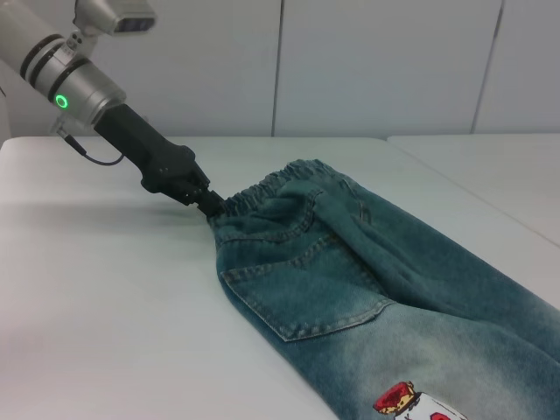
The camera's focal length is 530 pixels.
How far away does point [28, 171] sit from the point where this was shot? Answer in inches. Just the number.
25.4
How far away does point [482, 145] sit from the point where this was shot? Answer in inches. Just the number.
36.1
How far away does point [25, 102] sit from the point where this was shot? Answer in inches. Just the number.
29.8
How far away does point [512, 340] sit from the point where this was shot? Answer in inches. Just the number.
13.9
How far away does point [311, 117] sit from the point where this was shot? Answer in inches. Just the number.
34.4
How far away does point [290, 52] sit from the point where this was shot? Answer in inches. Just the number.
31.9
